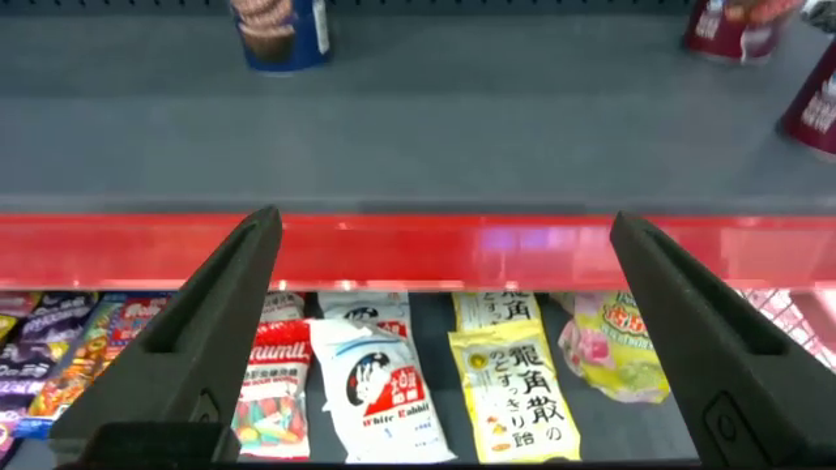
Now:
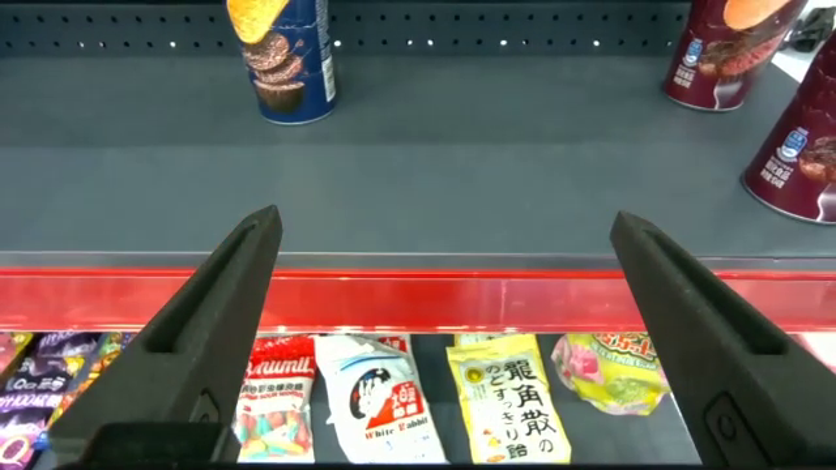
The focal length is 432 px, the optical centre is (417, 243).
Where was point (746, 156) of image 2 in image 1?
[781, 103]
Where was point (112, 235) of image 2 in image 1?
[76, 182]
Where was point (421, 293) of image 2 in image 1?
[422, 242]
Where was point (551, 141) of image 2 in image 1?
[564, 92]
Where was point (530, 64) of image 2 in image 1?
[539, 22]
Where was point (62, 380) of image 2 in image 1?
[45, 367]
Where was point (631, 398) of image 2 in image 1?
[643, 384]
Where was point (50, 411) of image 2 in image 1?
[31, 398]
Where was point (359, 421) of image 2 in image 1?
[357, 407]
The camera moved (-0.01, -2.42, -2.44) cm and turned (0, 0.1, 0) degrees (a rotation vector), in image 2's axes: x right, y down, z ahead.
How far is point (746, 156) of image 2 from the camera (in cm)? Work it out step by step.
In image 1: (781, 103)
Lens distortion: small
Without the rotation = (781, 103) rotated by (0, -0.1, 0) degrees = (780, 103)
Parallax in y = 103 − 156 = -53 px
Pixels from centre = 103 − 243 = -140 px
Depth = (focal length × move down − pixels from centre × move ahead) ÷ parallax = (432 × (-2.42) − (-140) × (-2.44)) ÷ (-53) = (-1045.44 − 341.6) ÷ (-53) = -1387.04 ÷ (-53) = 26.2 cm
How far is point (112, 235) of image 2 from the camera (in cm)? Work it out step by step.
In image 1: (76, 182)
Lens distortion: small
Without the rotation = (76, 182) rotated by (0, -0.1, 0) degrees = (75, 182)
Parallax in y = 182 − 235 = -53 px
Pixels from centre = 182 − 243 = -61 px
Depth = (focal length × move down − pixels from centre × move ahead) ÷ parallax = (432 × (-2.42) − (-61) × (-2.44)) ÷ (-53) = (-1045.44 − 148.84) ÷ (-53) = -1194.28 ÷ (-53) = 22.5 cm
